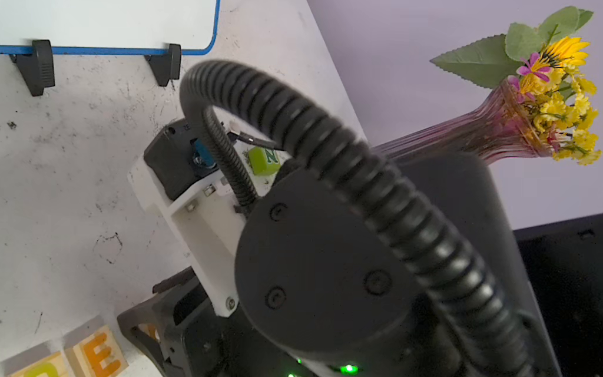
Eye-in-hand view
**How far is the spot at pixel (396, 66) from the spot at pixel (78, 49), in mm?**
Roughly 626 mm.

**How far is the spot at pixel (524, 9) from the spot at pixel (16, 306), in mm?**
Roughly 784 mm.

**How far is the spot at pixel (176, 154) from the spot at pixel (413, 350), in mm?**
Roughly 132 mm.

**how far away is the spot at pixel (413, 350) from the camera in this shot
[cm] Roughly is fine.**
Roughly 11 cm.

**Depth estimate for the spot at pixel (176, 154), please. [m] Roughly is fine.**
Roughly 0.19 m.

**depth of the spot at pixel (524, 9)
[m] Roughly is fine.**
Roughly 0.73 m.

